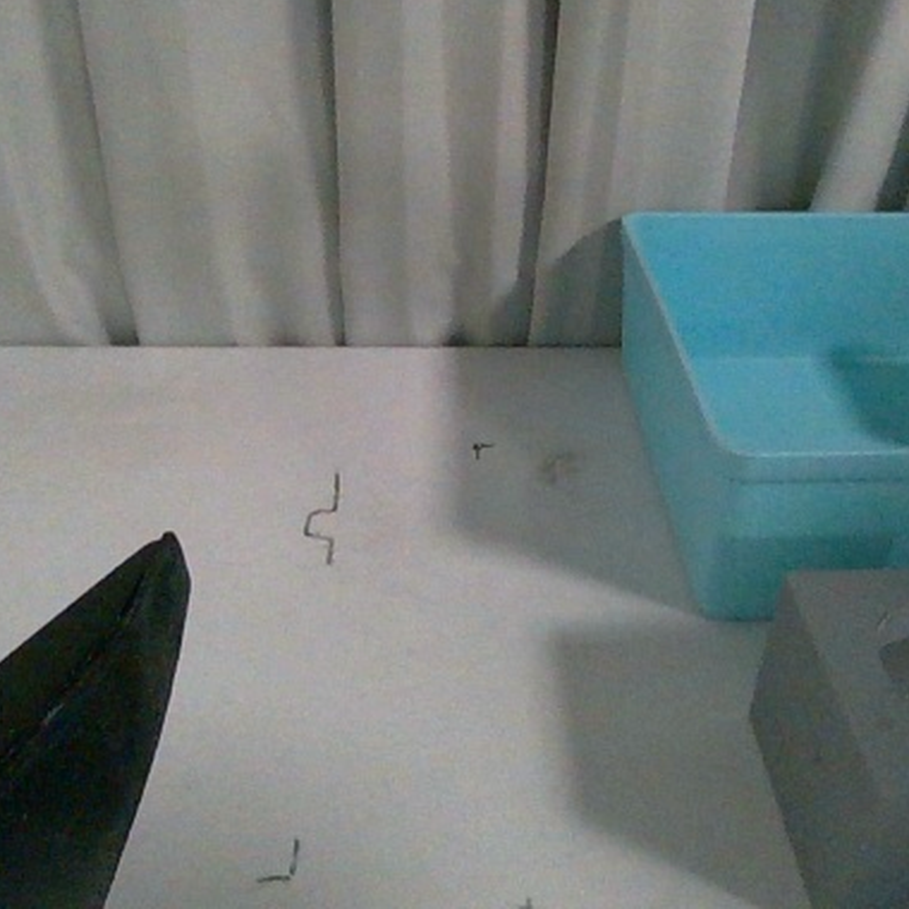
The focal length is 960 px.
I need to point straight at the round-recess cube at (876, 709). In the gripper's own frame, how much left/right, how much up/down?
12.0 cm right / 17.7 cm down
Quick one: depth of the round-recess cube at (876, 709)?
29.8 cm
